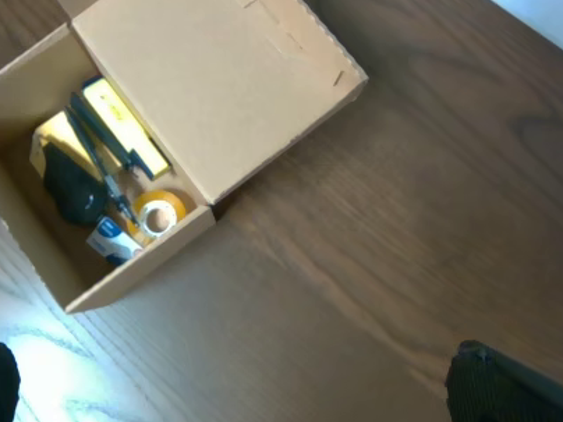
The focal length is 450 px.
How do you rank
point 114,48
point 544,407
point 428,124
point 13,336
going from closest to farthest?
1. point 544,407
2. point 114,48
3. point 13,336
4. point 428,124

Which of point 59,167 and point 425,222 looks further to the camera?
point 425,222

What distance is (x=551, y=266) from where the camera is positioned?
1.504 feet

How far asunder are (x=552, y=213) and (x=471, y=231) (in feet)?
0.264

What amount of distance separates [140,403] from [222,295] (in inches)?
4.87

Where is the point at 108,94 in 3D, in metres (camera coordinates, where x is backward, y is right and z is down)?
(-0.404, -0.161, -0.109)

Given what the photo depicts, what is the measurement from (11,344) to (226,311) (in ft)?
0.677

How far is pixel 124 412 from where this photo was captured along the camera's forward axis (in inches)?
15.72

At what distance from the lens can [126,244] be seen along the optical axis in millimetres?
403

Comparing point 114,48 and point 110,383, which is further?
point 110,383

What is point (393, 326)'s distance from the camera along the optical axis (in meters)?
0.436

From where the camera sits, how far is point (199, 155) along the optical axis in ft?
1.113

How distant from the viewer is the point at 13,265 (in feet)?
1.342

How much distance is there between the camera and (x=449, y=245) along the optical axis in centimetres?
45.3

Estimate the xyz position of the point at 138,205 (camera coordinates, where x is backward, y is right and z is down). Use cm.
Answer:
(-41.8, -13.6, -0.5)

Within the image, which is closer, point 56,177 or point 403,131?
point 56,177

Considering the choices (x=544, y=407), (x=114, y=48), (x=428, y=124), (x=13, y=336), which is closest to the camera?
(x=544, y=407)

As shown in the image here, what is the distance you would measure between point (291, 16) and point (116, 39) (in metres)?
0.139

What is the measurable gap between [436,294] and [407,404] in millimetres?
104

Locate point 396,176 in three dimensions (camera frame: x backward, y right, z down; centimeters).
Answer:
(-45.8, 11.0, -3.4)

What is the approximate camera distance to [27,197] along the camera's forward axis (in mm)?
412

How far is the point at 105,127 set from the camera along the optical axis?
16.03 inches

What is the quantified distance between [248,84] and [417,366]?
29.6 centimetres
